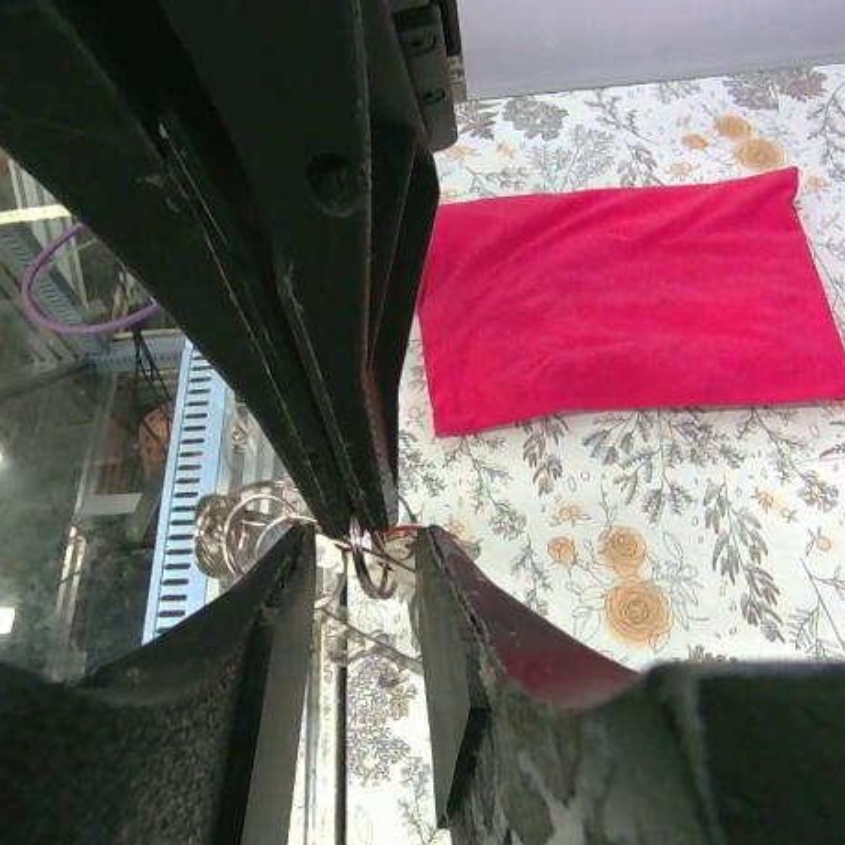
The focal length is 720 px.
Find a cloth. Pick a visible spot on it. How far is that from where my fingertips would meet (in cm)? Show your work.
Where the fingertips would meet: pixel (366, 539), depth ≈ 14.9 cm
Cloth: pixel (651, 294), depth ≈ 53.6 cm
Forward = object depth - fingertip depth = 53.6 - 14.9 = 38.7 cm
Right of the fingertips ≈ 21.1 cm
Down from the fingertips ≈ -13.4 cm
Distance = √(forward² + right² + down²) = √(38.7² + 21.1² + (-13.4)²) = 46.1 cm
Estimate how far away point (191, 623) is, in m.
0.09
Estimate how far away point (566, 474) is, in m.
0.49
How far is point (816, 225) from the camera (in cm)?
56.9
